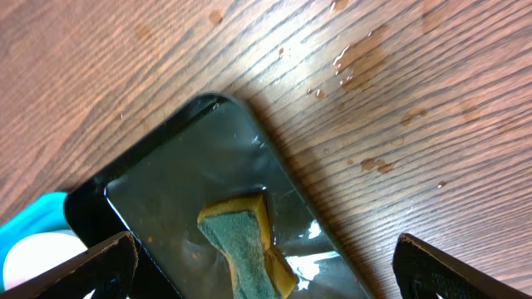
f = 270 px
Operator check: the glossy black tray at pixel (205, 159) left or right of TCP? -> To reach the glossy black tray at pixel (205, 159), the hand has to go left.
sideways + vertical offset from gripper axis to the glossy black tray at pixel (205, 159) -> The alignment correction needed for the glossy black tray at pixel (205, 159) in the gripper's frame is 1.9 in to the left and 1.2 in down.
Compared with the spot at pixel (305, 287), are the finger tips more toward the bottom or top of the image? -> The finger tips are nearer the top of the image than the spot at pixel (305, 287).
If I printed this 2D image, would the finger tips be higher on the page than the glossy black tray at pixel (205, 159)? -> No.
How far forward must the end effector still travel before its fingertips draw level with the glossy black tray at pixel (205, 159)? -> For the fingertips to be even with the glossy black tray at pixel (205, 159), the arm must advance 5.1 in.
